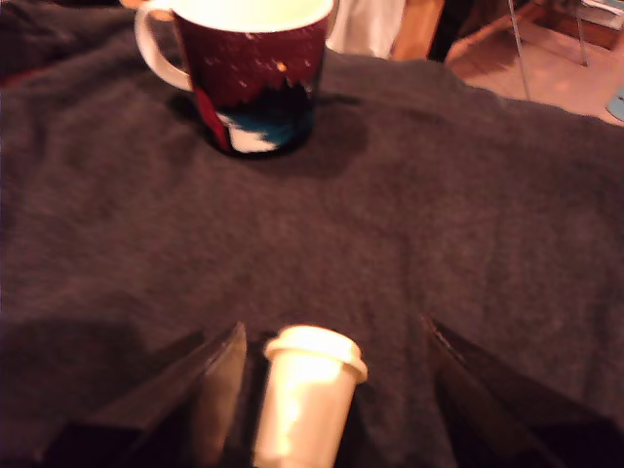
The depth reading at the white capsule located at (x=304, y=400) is 14.1 centimetres.
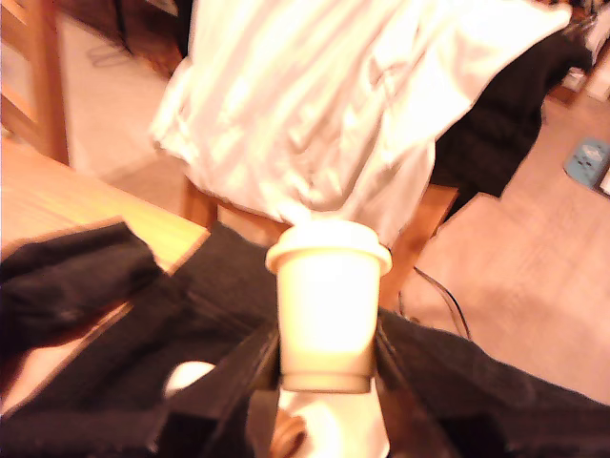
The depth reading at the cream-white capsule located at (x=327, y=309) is 11.3 centimetres.
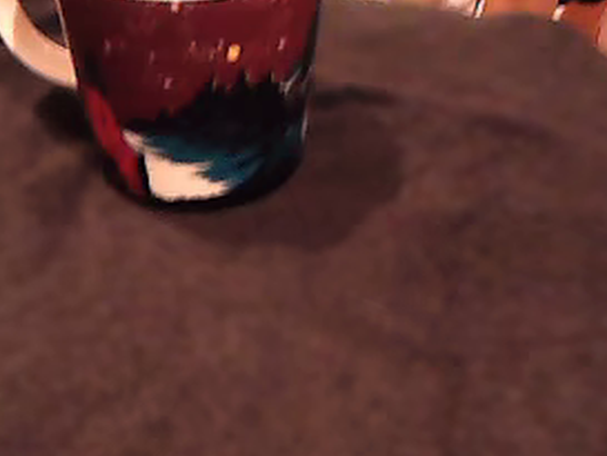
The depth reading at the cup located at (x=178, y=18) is 27.1 centimetres.
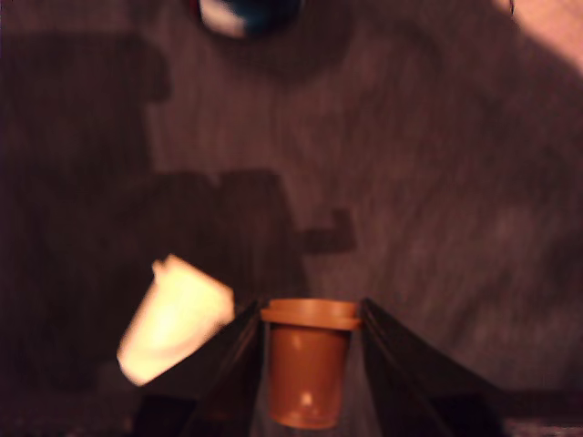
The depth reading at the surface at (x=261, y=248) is 20.0 centimetres.
